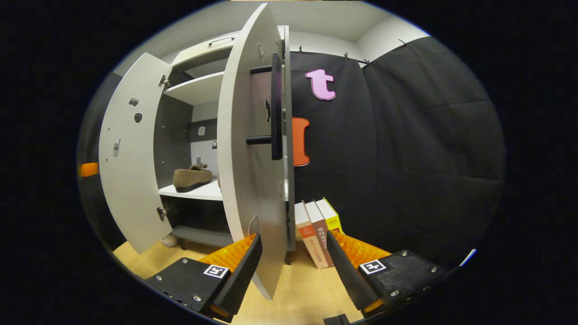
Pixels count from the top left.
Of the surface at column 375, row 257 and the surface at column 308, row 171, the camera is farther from the surface at column 308, row 171.
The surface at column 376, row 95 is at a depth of 754 millimeters.
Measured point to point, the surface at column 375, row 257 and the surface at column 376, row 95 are 1081 millimeters apart.
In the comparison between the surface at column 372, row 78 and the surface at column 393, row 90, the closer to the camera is the surface at column 393, row 90.
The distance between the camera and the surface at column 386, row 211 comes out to 718 millimeters.
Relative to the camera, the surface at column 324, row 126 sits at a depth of 822 millimeters.
